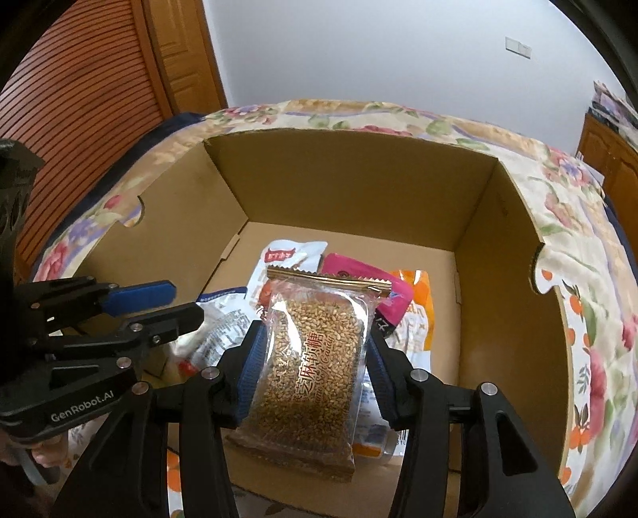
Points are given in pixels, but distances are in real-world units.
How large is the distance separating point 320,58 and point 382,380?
1.683 m

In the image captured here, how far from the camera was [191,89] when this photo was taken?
1182 mm

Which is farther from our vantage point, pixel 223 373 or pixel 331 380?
pixel 331 380

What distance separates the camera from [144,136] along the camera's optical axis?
21.71 inches

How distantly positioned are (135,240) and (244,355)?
0.170m

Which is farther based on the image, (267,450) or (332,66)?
(332,66)

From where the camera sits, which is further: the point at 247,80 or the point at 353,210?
the point at 247,80

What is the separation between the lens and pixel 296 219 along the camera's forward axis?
29.2cm

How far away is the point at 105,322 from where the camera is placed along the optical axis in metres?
0.144

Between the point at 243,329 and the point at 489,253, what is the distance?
0.698 ft

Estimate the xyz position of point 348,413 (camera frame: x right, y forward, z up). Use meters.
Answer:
(0.016, 0.092, -0.065)

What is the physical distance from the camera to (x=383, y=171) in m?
0.211

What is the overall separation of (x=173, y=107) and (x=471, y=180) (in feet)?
3.062

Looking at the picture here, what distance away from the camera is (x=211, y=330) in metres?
0.190

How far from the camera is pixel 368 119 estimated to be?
0.598m

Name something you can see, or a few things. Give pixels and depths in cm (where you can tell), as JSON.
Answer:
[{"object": "clear sesame candy packet", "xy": [314, 358]}, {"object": "white chicken-feet packet", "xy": [290, 253], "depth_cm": 25.4}, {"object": "open cardboard box", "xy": [502, 247], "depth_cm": 14.3}, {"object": "floral bedspread", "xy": [582, 238]}, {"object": "pink packet", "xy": [359, 271]}, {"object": "slatted wooden door", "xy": [80, 99]}]

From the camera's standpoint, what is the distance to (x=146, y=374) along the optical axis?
188 mm

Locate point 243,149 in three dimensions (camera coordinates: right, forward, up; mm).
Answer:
(-74, 236, 124)
